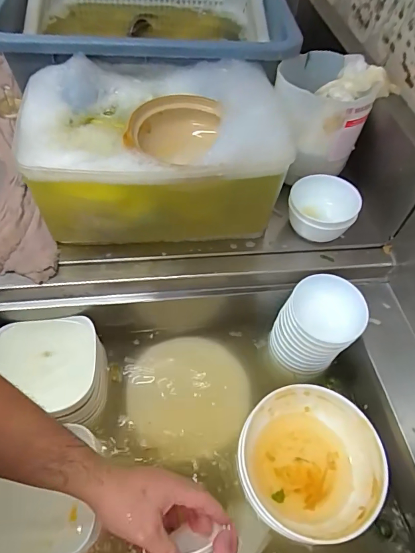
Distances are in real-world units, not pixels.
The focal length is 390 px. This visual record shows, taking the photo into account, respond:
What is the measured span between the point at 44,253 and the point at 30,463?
11.80 inches

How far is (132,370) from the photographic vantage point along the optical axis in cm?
59.9

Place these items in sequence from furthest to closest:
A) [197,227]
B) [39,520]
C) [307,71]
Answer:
[307,71], [197,227], [39,520]

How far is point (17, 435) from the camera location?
0.345m

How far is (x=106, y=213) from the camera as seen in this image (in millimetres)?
528

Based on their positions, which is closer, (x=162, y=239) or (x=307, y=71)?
(x=162, y=239)

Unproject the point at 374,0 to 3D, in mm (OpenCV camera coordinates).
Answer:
(320, -530, 739)

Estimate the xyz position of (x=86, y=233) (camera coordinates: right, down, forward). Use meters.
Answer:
(-0.177, -0.064, 0.565)

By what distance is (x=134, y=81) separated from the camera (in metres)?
0.606

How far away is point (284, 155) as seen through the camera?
49.1 centimetres

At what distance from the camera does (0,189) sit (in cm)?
64.5

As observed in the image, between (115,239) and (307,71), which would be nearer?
(115,239)

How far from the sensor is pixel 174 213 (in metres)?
0.546

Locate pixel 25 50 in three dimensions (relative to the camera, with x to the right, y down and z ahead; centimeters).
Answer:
(-26.6, -33.1, 56.3)

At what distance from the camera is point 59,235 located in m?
0.568

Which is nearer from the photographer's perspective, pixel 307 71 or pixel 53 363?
pixel 53 363

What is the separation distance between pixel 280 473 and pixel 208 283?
0.954 feet

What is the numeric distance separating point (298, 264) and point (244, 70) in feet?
1.036

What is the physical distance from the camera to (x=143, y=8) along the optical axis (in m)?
0.829

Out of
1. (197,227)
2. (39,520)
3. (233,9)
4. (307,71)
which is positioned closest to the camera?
(39,520)

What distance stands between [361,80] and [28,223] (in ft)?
1.896

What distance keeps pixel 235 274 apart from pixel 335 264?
0.159 meters

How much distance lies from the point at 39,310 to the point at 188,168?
0.304 m
